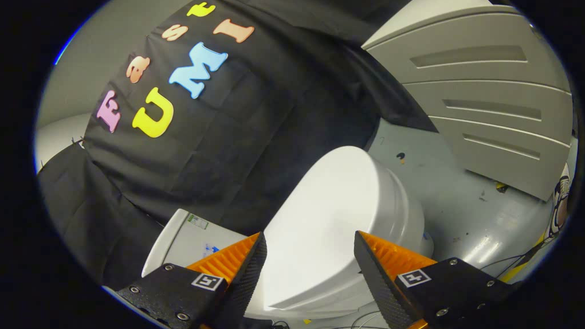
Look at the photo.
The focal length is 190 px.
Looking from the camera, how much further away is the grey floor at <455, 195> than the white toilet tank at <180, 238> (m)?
0.062
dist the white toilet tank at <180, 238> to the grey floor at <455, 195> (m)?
0.809
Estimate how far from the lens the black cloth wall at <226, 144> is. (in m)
1.012
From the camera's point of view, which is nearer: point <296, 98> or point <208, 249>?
point <208, 249>
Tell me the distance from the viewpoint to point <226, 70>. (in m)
0.936
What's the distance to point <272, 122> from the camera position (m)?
1.009
